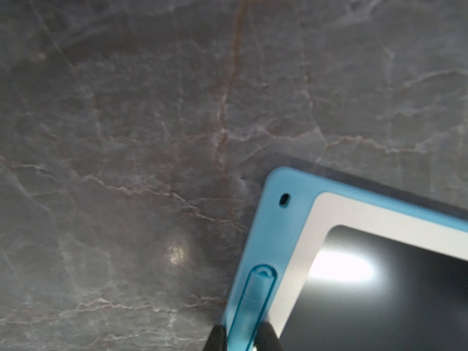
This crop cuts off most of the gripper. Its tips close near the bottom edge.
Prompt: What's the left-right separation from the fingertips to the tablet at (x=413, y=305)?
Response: 6.6 centimeters to the right, more or less.

